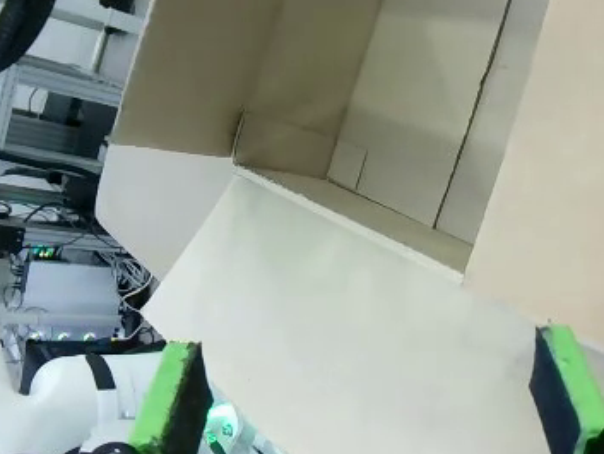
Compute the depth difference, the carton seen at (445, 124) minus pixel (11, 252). Something like -169.7 cm.
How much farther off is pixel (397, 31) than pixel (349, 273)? by 11.7 cm
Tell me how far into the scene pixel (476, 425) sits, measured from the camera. Roughly 27.0 cm from the viewpoint.
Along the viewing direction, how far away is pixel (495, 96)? 40.4 cm from the camera.
